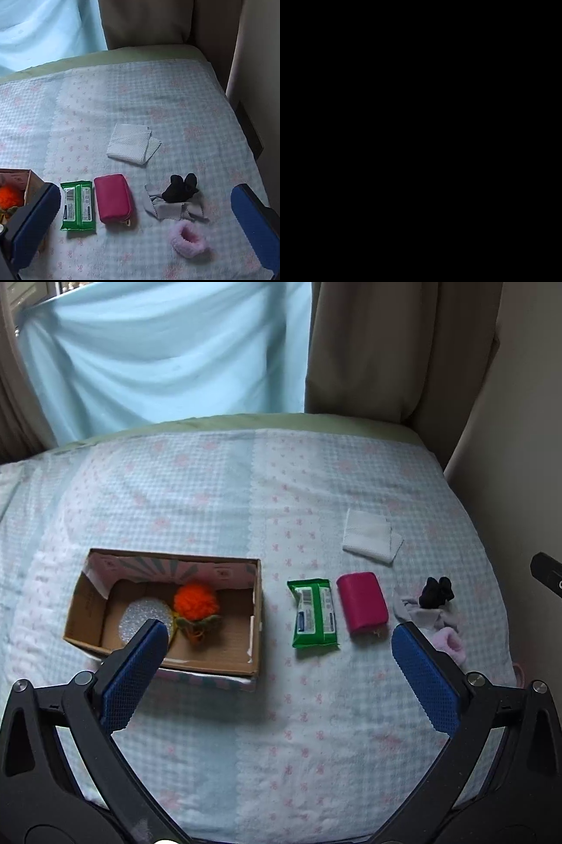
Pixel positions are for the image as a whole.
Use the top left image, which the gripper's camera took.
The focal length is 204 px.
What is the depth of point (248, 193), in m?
0.09
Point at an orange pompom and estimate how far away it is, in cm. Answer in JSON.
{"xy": [9, 197], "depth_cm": 38.9}
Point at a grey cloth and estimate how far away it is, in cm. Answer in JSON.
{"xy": [169, 211], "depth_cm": 38.6}
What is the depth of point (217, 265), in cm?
30.8
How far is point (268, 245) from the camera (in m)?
0.07
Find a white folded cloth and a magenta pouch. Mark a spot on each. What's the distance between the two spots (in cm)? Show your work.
White folded cloth: at (132, 143), depth ≈ 50.2 cm
Magenta pouch: at (113, 197), depth ≈ 39.6 cm
Offset across the image ≈ 10.9 cm
Depth offset = 50.2 − 39.6 = 10.6 cm
Straight-line distance = √(offset across the image² + depth offset²) = √(10.9² + 10.6²) = 15.2 cm
